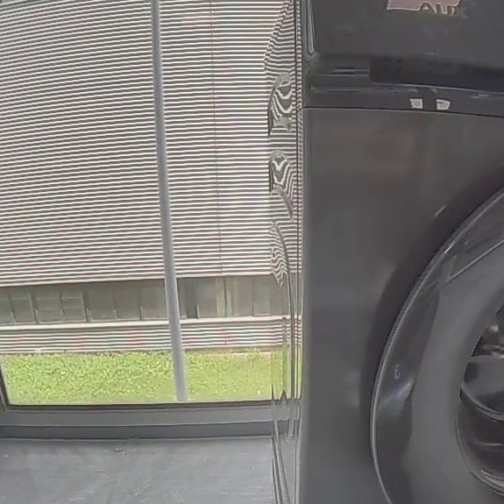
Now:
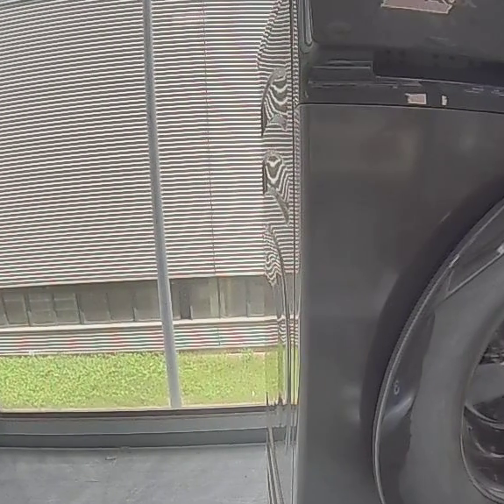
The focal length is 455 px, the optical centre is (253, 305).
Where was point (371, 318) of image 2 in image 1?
[370, 310]
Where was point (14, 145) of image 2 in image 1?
[25, 143]
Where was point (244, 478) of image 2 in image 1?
[249, 469]
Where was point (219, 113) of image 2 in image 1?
[226, 113]
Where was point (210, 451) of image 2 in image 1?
[216, 443]
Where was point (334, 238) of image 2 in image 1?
[335, 234]
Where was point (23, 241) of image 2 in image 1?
[33, 238]
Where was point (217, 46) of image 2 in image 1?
[225, 47]
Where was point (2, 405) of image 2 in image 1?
[12, 398]
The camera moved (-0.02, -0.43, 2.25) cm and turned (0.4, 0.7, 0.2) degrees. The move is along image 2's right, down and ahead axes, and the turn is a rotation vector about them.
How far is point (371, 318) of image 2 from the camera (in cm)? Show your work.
Same point in image 1: (370, 310)
Lens distortion: small
Without the rotation = (370, 310) rotated by (-0.4, -0.7, -0.2) degrees = (364, 313)
Disparity in x = 364 - 371 = -7 px, too small to triangulate
Depth by eye ≈ 35.4 cm
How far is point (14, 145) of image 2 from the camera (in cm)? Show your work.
Same point in image 1: (25, 143)
Lens distortion: too large to triangulate
Depth by eye ≈ 89.8 cm
